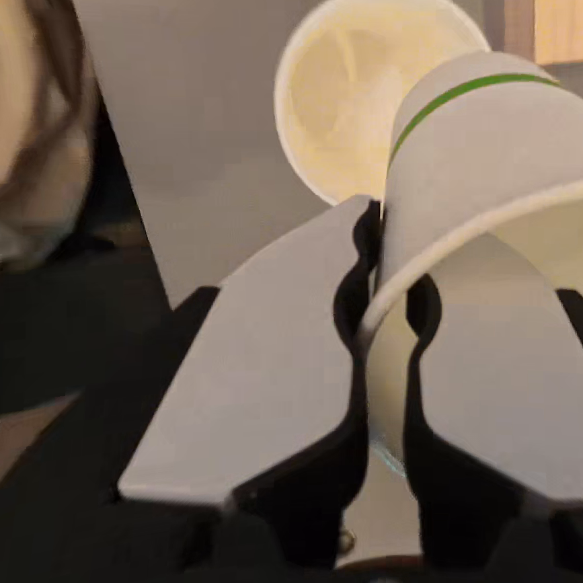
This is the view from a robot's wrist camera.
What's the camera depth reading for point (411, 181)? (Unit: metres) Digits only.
0.114
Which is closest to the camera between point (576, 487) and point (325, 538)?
point (576, 487)
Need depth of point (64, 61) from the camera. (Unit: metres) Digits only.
0.378
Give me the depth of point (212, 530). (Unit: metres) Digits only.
0.066
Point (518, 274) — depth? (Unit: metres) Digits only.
0.093
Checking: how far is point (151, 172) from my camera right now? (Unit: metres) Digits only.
0.324
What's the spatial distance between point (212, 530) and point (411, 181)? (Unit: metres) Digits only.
0.078
